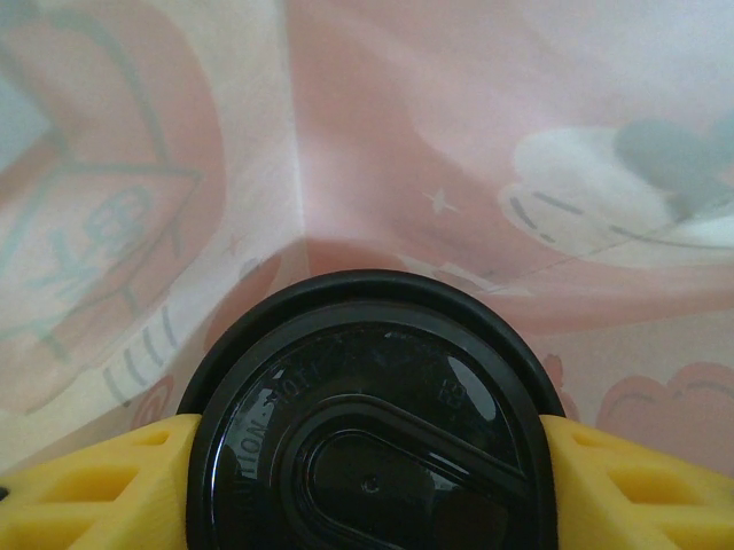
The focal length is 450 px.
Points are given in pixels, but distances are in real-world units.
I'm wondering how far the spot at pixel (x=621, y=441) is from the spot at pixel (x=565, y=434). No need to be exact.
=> 1 cm
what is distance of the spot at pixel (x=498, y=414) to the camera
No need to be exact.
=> 9 cm
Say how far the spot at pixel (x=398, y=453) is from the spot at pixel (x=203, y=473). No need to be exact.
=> 4 cm
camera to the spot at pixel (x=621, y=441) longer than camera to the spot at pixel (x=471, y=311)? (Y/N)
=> N
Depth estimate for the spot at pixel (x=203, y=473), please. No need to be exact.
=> 8 cm
